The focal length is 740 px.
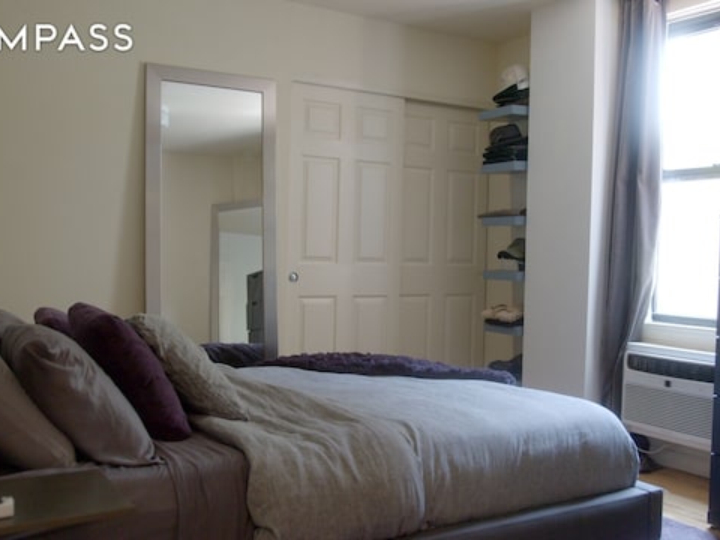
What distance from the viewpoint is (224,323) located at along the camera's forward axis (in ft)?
13.7

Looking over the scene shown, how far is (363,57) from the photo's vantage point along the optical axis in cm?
469

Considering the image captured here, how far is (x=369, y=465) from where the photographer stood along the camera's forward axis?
1991 mm

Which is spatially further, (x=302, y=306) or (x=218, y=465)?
(x=302, y=306)

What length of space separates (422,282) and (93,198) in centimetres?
217

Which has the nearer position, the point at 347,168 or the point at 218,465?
the point at 218,465

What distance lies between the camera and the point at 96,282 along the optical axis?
3.93m

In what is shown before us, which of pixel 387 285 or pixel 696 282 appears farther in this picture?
pixel 387 285

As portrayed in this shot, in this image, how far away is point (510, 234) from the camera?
5094 millimetres

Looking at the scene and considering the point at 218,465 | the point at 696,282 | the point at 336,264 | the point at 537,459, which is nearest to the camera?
the point at 218,465

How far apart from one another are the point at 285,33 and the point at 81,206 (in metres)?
1.57

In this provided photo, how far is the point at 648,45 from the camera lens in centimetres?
399

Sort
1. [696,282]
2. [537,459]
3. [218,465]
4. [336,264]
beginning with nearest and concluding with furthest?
[218,465] → [537,459] → [696,282] → [336,264]

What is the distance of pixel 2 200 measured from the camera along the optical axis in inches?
146

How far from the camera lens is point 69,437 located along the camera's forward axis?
6.02ft

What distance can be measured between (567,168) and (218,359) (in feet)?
7.43

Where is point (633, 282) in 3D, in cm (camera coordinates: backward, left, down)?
(-403, -152, 7)

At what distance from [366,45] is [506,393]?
2801 mm

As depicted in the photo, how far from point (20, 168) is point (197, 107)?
3.18 ft

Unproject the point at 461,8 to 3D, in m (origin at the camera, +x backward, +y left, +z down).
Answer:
(-4.49, -0.62, -1.60)

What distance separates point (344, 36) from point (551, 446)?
315 centimetres

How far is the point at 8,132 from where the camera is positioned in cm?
372

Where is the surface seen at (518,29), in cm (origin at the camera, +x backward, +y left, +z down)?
(-491, -106, -161)
